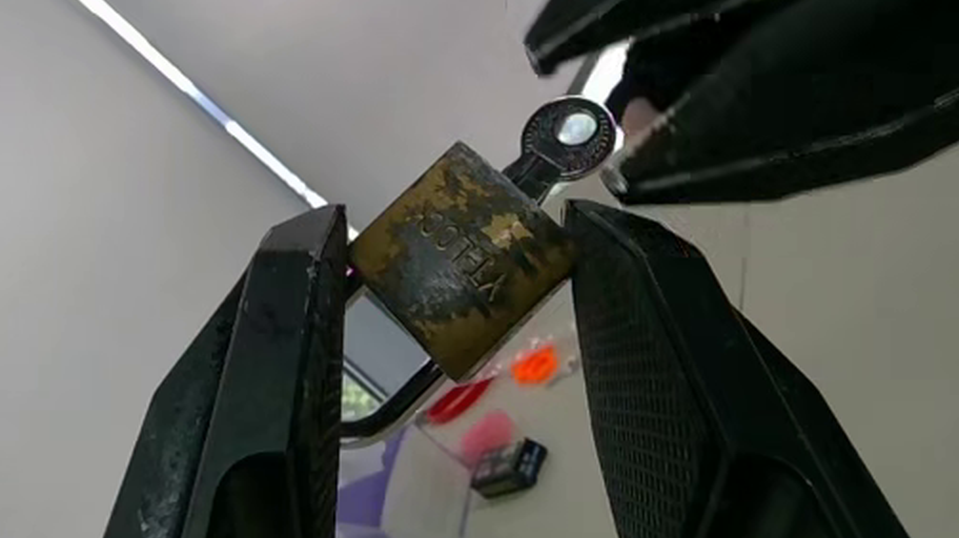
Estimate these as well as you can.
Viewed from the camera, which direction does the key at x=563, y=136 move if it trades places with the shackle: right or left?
left
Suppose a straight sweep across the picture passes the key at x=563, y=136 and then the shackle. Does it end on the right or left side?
left
